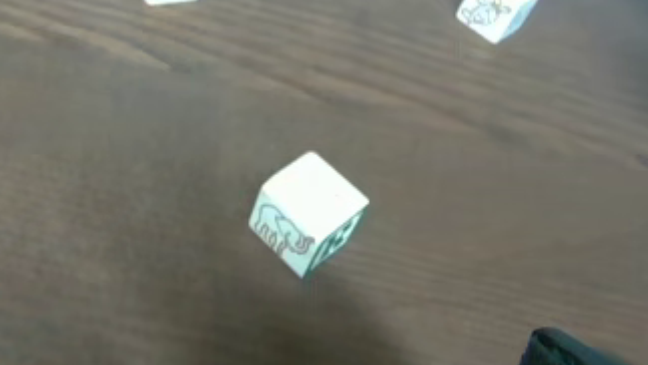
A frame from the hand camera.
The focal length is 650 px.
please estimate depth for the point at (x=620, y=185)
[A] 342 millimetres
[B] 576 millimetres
A
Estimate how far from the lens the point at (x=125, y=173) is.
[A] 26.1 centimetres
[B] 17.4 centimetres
A
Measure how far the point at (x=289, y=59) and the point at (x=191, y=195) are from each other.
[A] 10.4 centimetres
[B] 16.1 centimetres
A
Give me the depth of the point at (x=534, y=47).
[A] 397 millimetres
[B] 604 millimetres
A
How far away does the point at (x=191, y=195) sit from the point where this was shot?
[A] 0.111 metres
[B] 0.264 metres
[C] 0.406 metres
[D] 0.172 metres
B
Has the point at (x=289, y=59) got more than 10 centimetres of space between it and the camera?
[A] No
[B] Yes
B
